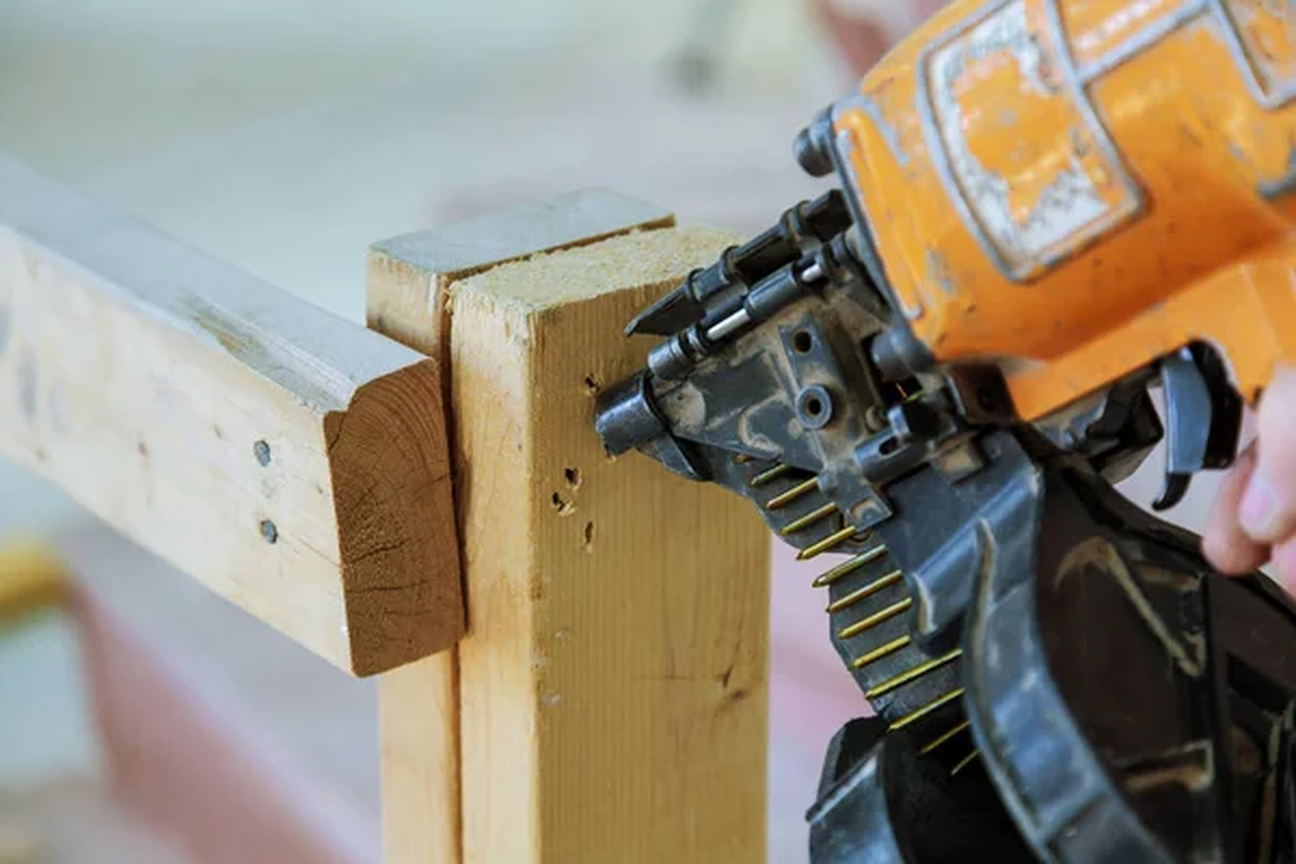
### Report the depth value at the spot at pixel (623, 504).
760 mm.

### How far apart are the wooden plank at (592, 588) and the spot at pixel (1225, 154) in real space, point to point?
255 mm.

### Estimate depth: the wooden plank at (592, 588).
761 mm.

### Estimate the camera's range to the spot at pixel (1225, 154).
581 mm.

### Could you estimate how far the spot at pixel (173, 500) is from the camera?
818 mm.

